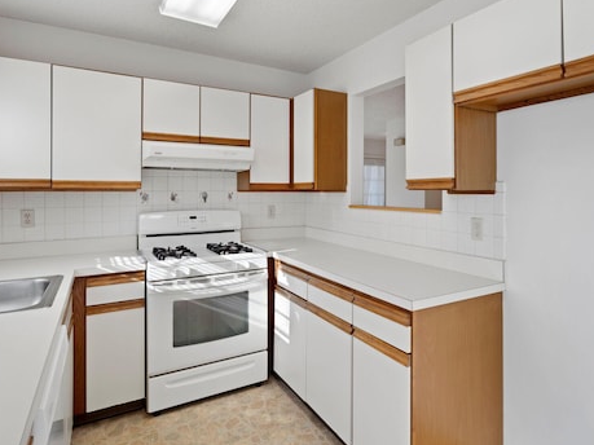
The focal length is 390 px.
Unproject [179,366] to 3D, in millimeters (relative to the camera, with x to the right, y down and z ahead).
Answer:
(-727, 900, 2482)

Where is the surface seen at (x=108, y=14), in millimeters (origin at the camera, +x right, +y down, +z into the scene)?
(-1156, -1280, 2518)

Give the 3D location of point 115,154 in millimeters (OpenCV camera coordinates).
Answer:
(-1161, -438, 2619)

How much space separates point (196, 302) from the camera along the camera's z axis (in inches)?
99.6

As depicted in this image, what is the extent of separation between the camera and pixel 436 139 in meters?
1.81

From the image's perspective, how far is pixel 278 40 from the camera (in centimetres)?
284

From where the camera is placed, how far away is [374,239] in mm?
2749

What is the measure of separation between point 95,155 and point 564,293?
2.70 metres

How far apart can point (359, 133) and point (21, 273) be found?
93.0 inches

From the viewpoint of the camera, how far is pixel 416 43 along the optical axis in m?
1.92

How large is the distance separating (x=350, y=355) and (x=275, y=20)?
81.4 inches

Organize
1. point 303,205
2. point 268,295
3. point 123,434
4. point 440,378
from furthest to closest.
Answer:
point 303,205, point 268,295, point 123,434, point 440,378

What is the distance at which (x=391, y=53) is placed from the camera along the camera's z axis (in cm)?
259

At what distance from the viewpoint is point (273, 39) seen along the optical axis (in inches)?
111

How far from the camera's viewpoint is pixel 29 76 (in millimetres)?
2403

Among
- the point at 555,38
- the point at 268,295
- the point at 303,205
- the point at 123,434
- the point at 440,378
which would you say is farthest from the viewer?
the point at 303,205

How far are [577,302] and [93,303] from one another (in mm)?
2483

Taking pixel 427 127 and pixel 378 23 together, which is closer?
pixel 427 127

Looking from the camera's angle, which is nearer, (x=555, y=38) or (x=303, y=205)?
(x=555, y=38)

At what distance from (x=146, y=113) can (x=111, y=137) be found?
0.90ft

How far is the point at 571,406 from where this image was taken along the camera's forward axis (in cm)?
158

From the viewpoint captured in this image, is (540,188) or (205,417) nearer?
(540,188)

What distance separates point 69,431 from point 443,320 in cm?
182
